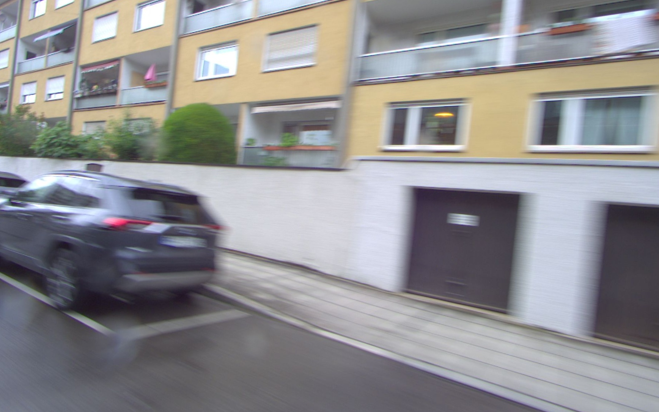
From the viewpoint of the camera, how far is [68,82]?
22.4m

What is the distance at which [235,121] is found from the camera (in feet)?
54.9

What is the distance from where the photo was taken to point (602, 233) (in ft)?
19.3

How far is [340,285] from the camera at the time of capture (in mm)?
7739

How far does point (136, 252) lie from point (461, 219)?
18.1 ft

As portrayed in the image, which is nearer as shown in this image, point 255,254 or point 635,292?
point 635,292

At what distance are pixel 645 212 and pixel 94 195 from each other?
25.6ft

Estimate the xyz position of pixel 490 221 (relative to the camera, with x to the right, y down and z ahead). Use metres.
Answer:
(2.92, 0.28, 6.75)

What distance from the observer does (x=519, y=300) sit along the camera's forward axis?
6.19m

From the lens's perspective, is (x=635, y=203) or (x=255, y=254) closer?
(x=635, y=203)

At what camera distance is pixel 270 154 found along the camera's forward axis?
1382 cm

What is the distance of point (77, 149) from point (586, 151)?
17532 mm

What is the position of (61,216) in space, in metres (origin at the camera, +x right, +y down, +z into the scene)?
(-3.46, 0.14, 4.86)

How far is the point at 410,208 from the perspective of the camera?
758 cm

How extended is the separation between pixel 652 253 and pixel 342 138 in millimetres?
8165

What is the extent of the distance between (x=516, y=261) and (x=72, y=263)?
21.7 ft

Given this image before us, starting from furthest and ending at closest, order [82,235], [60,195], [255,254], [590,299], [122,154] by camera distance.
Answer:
[122,154] → [255,254] → [590,299] → [60,195] → [82,235]

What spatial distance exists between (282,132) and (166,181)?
17.7 ft

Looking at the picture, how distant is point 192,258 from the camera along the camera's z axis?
4.82 m

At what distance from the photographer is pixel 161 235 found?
178 inches

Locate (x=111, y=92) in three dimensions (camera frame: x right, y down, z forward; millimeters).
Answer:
(-11172, -5586, 19519)

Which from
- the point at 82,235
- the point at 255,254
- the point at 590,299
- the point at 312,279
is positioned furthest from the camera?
the point at 255,254

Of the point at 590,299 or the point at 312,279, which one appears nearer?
the point at 590,299
